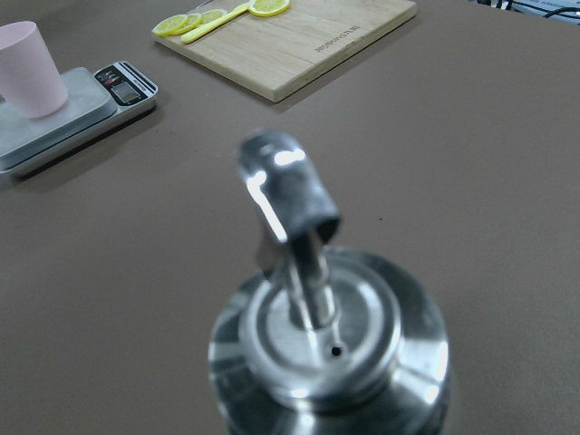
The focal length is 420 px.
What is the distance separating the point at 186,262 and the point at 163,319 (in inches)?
1.98

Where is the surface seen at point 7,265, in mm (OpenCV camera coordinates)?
(-255, 44, 375)

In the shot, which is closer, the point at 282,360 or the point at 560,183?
the point at 282,360

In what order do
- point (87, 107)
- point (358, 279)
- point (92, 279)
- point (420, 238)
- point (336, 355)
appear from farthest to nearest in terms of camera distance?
1. point (87, 107)
2. point (92, 279)
3. point (420, 238)
4. point (358, 279)
5. point (336, 355)

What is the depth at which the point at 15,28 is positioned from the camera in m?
0.46

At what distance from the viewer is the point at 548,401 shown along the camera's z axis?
21.7 centimetres

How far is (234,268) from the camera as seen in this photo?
0.32m

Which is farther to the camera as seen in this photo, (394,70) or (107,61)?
(107,61)

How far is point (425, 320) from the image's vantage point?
0.17 m

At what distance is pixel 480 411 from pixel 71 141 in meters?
0.46

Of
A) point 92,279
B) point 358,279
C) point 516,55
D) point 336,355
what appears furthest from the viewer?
point 516,55

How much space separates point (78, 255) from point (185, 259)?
0.344 feet

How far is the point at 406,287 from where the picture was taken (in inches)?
6.97

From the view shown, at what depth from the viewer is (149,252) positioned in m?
0.35

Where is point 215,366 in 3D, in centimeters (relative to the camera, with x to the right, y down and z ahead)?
(-3.0, 6.0, 16.8)

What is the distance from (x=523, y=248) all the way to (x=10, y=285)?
1.325 ft

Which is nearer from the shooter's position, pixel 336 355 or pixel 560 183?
pixel 336 355

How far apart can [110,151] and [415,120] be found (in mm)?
329

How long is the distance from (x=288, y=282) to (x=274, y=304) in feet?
0.08

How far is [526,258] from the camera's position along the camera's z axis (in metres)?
0.28

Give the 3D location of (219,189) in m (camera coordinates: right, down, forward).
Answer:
(-0.066, -0.024, 0.387)

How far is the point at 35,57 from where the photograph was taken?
0.43m

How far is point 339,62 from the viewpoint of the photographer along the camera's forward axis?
0.49 meters
